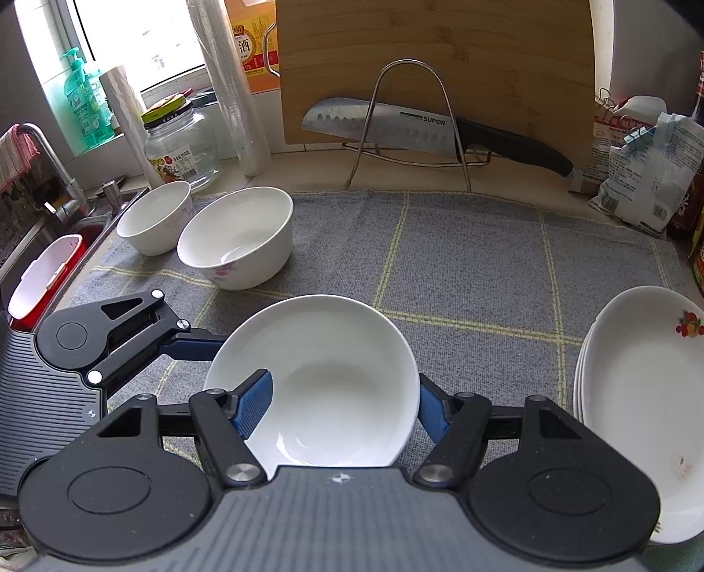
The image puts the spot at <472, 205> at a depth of 0.310 m.
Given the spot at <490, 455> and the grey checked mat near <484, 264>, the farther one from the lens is the grey checked mat near <484, 264>.
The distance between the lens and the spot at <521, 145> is 0.256 m.
